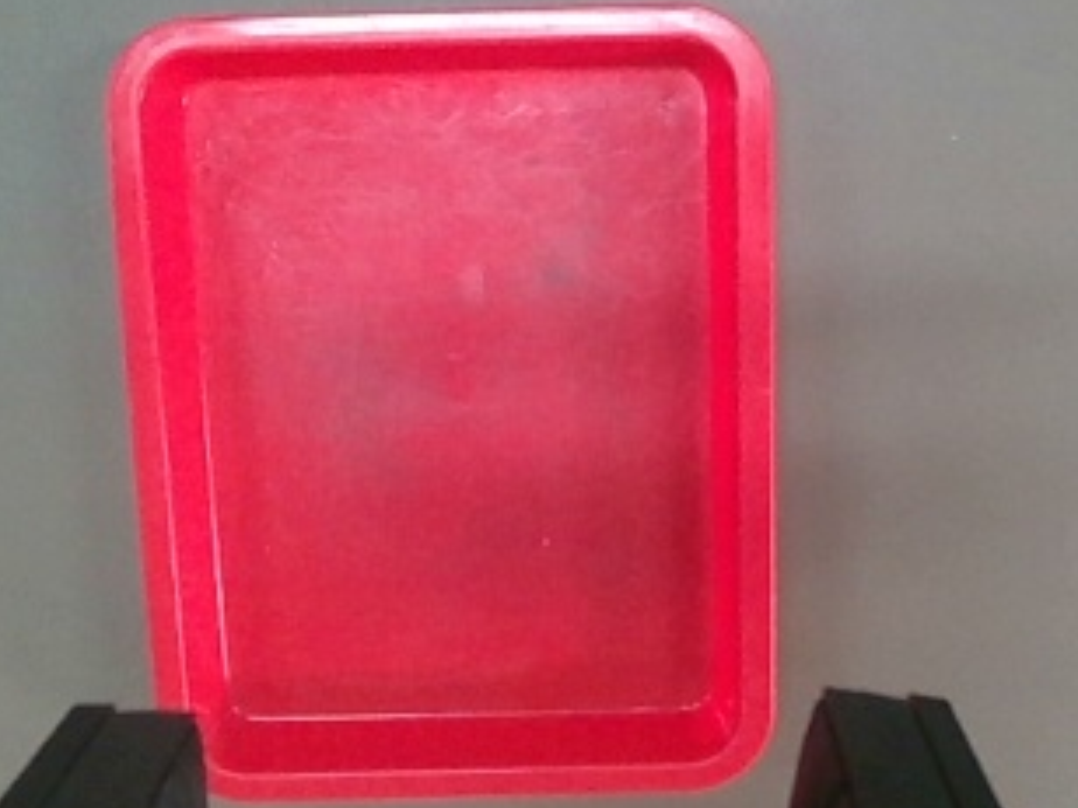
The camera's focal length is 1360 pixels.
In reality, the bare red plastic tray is 26.2 cm wide.
